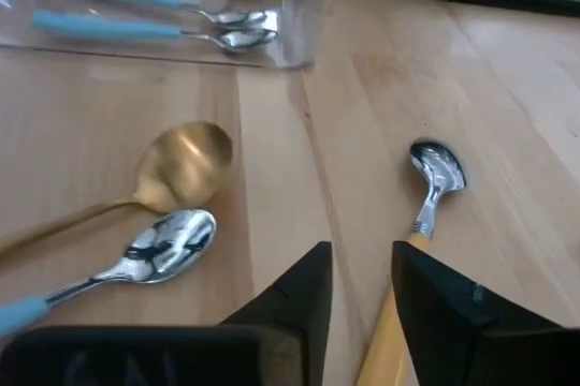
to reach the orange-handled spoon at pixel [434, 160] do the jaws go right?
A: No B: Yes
B: Yes
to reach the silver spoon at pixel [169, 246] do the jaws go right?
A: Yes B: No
B: No
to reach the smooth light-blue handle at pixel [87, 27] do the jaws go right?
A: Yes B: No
B: No
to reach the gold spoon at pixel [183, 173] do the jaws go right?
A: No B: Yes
A: No
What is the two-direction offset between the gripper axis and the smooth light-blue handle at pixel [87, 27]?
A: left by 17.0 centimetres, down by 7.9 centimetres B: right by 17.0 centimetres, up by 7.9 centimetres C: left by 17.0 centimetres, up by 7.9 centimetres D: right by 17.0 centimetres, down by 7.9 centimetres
C: left by 17.0 centimetres, up by 7.9 centimetres
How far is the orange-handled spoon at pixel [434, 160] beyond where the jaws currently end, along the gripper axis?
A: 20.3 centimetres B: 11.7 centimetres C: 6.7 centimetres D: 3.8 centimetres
B: 11.7 centimetres
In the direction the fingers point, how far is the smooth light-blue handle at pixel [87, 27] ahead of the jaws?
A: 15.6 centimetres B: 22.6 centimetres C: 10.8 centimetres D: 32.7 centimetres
A: 15.6 centimetres
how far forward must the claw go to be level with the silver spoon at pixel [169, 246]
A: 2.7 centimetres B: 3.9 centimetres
B: 3.9 centimetres
